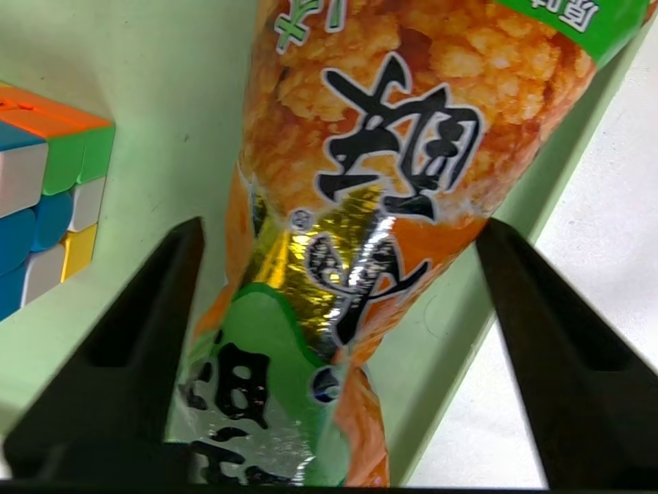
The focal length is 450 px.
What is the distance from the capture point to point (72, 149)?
0.127 metres

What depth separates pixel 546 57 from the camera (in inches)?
3.57

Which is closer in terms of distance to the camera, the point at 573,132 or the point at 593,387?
the point at 593,387

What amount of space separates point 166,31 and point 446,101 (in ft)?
0.323

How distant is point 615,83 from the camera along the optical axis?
13.8 centimetres

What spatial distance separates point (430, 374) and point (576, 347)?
0.085 metres

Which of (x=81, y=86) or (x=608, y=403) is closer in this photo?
(x=608, y=403)

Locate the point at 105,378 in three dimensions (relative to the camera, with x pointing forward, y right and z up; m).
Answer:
(0.074, -0.038, -0.023)

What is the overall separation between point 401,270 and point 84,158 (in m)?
0.105

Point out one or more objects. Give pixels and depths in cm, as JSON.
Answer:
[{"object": "crinkly orange snack bag", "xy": [364, 178], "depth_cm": 9.0}, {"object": "pale green plastic tray", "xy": [166, 103], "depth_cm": 14.5}]

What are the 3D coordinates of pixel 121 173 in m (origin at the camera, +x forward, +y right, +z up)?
(0.152, -0.073, 0.026)

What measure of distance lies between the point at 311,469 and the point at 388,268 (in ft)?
0.174

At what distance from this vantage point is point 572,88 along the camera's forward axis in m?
0.096

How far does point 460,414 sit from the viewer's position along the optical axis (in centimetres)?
17.4

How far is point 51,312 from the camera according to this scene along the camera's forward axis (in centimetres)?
17.2

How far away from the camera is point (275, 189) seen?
9.3 cm

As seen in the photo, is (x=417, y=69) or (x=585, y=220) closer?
(x=417, y=69)

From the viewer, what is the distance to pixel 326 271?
92mm
